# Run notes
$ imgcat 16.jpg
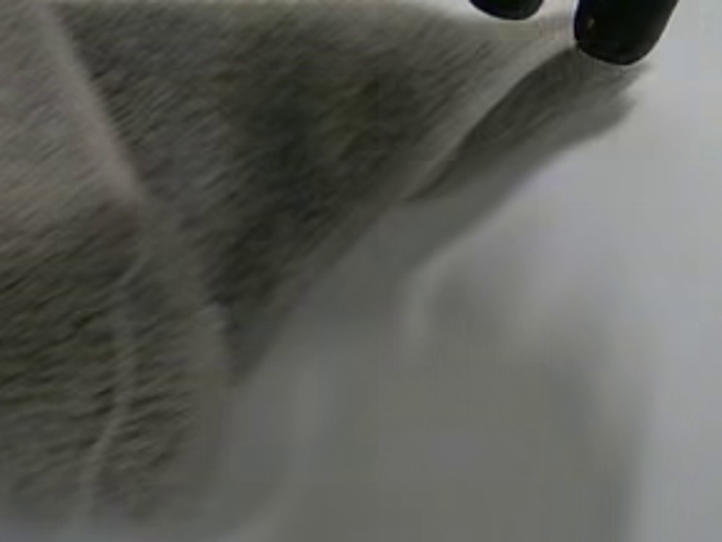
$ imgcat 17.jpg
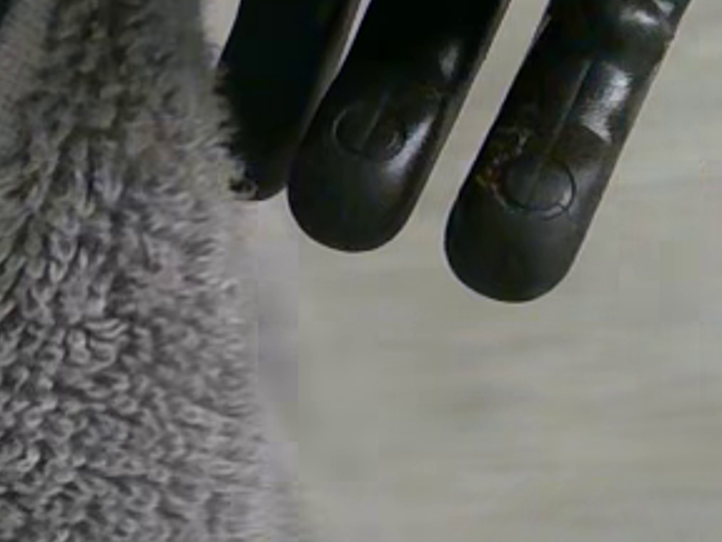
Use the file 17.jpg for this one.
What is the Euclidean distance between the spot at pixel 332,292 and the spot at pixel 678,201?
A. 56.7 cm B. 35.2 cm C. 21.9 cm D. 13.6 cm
C. 21.9 cm
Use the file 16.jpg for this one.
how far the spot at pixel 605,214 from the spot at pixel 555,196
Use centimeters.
1.6 cm.
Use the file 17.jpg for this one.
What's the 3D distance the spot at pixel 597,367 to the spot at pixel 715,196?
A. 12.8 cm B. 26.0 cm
A. 12.8 cm
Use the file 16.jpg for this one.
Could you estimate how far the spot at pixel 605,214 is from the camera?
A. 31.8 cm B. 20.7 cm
A. 31.8 cm
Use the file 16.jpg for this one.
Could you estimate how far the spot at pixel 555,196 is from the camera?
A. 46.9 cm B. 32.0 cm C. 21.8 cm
B. 32.0 cm
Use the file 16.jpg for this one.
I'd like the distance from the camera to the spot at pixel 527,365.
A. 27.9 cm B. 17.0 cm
A. 27.9 cm
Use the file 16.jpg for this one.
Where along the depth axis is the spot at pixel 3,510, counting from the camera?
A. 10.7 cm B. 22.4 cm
B. 22.4 cm
